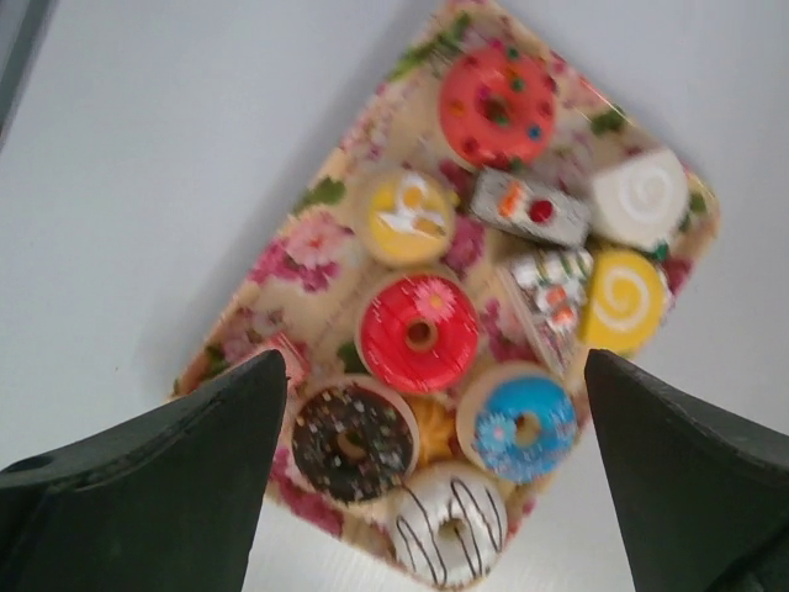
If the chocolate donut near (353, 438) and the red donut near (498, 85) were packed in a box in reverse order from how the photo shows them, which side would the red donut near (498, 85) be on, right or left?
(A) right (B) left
B
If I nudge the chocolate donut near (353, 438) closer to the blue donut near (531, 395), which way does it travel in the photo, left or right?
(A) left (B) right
B
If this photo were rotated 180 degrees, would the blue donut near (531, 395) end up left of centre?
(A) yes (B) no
A
